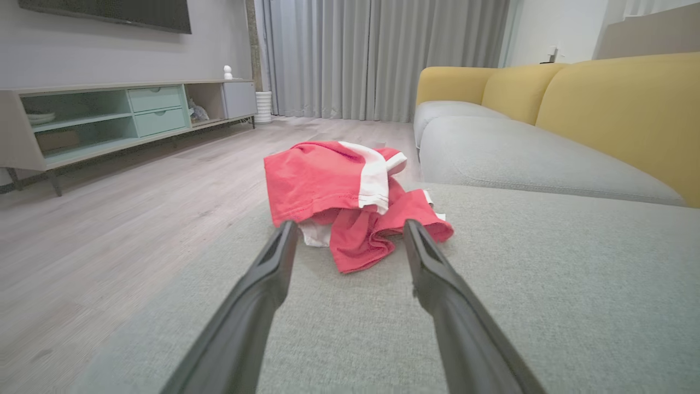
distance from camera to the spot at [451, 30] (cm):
308.1
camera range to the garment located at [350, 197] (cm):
25.5
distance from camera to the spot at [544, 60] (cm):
202.1
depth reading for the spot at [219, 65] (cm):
271.1
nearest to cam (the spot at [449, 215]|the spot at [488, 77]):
spot at [449, 215]
